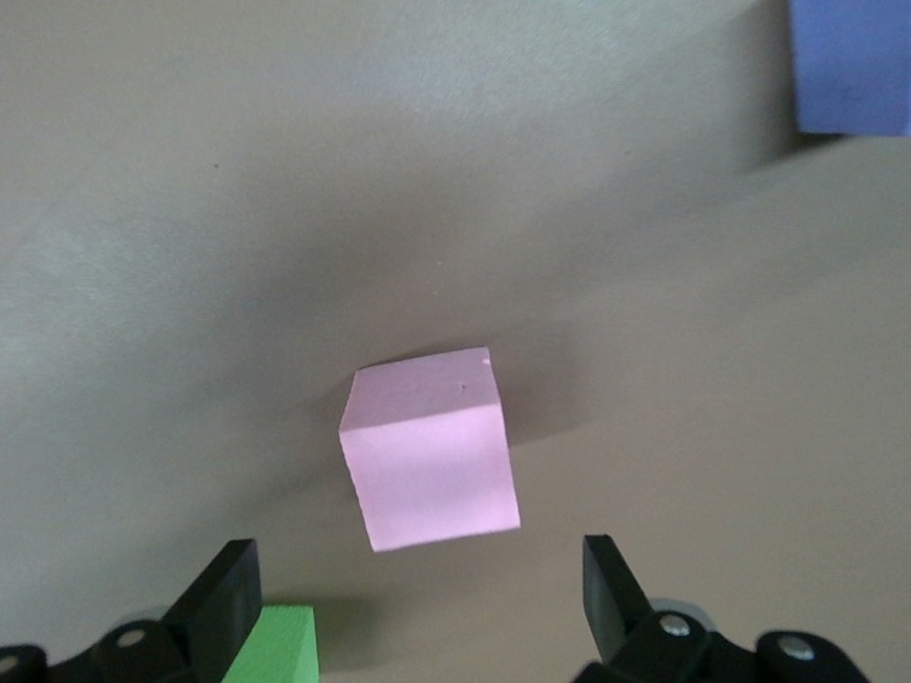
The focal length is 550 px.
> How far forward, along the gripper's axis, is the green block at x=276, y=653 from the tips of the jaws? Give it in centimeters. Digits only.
11.9
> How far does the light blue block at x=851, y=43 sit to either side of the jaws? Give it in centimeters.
right by 14.0
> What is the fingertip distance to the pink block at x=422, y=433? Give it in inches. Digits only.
1.7
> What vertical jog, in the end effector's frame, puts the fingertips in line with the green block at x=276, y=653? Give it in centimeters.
down by 12.3
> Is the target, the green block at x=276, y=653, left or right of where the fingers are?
left
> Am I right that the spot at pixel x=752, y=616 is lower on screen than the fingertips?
yes
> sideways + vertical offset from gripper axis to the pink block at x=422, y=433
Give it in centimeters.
left by 0.2, up by 2.3
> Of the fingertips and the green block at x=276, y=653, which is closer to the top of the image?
the fingertips
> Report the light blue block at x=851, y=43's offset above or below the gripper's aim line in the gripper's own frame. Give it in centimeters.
up by 15.6
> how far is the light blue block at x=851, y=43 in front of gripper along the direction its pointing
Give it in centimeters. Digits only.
3.3
